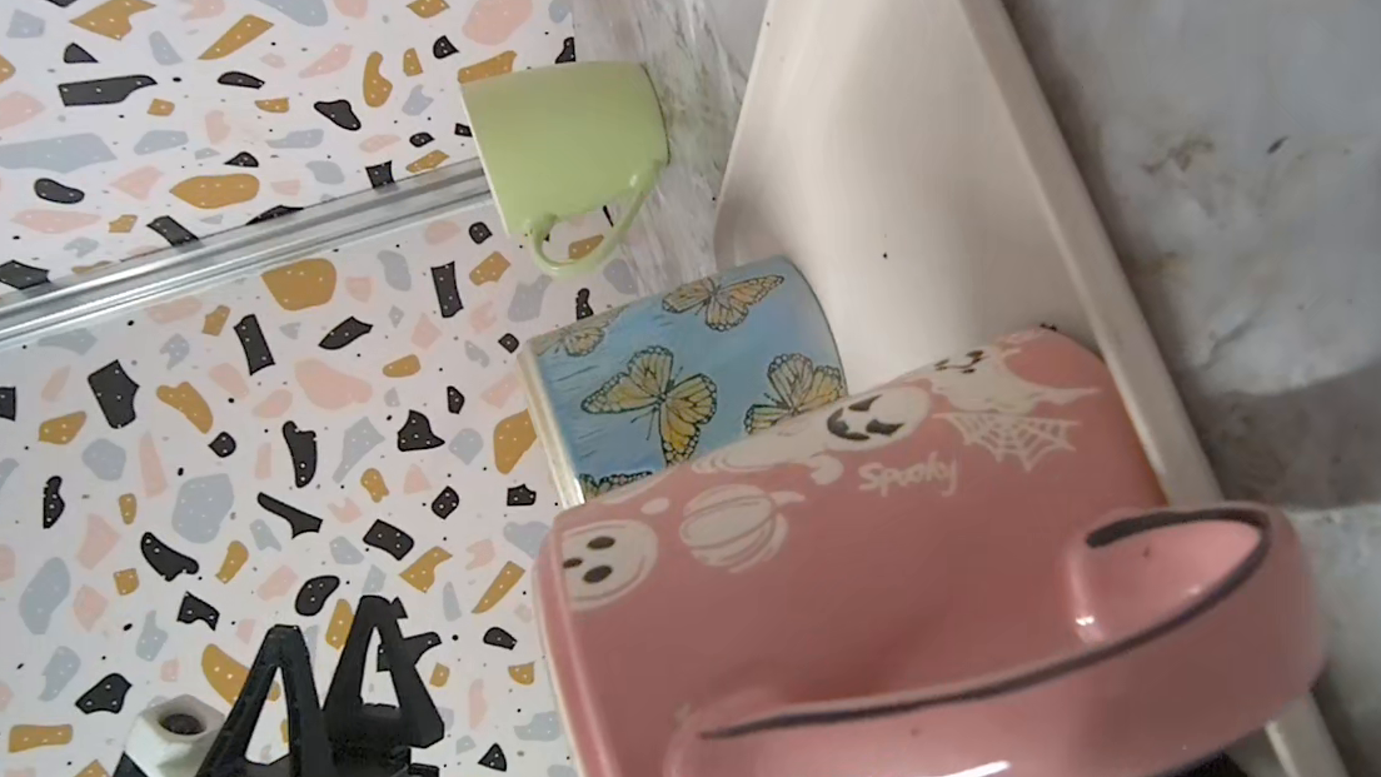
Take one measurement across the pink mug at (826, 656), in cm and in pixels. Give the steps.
Real span ≈ 10.4 cm
Edge pixels: (579, 756), (1195, 509)
Span in the image = sqrt((1195 - 579)^2 + (756 - 509)^2) = 664 px
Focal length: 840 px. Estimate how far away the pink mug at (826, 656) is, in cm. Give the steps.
Depth = focal length * real span / span in the image = 840 * 10.4 / 664 = 13.2 cm
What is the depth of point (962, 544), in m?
0.14
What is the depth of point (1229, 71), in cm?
12.8
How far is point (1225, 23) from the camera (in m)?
0.13
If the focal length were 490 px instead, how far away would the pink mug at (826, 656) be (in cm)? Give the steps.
Depth = focal length * real span / span in the image = 490 * 10.4 / 664 = 7.7 cm
